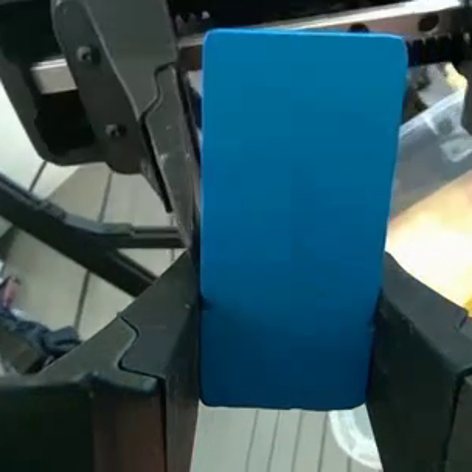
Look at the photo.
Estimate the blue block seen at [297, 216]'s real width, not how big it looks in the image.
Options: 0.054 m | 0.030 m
0.030 m

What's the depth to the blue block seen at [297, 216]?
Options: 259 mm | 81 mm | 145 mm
81 mm

